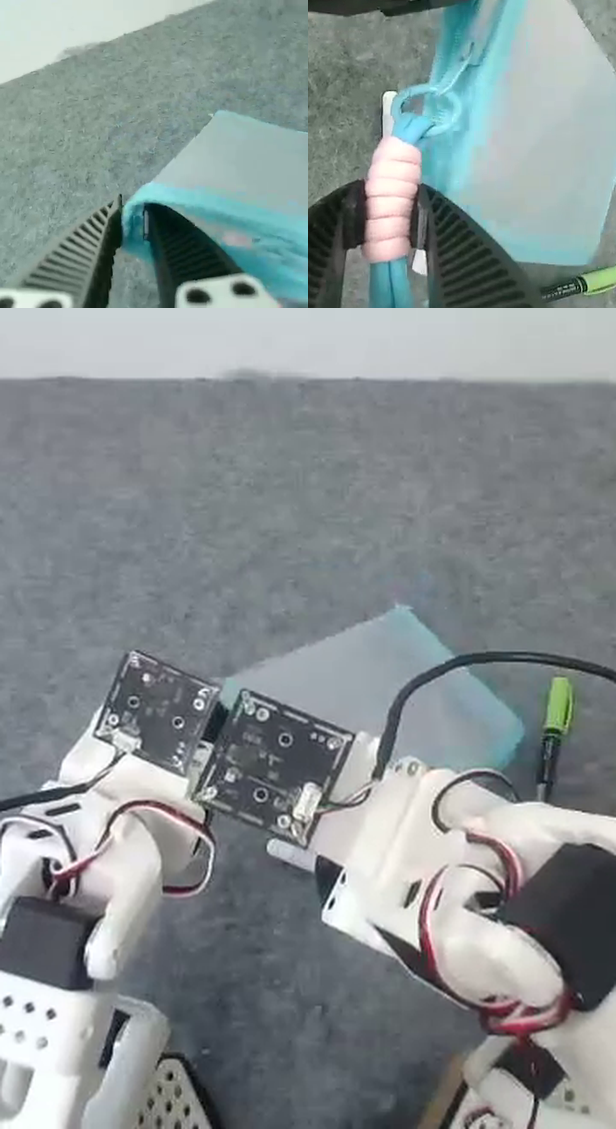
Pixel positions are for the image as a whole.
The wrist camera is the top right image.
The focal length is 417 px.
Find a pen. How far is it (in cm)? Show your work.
Position in the image: (593, 282)
Edge pixels: (583, 273), (589, 294)
Size in the image = sqrt((589 - 583)^2 + (294 - 273)^2) = 22 px
Physical size: about 1.6 cm
Distance from the camera = focal length * physical size / size in the image = 417 * 1.6 / 22 = 30.3 cm
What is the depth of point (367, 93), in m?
0.29
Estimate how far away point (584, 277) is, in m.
0.30
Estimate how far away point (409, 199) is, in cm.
13.4
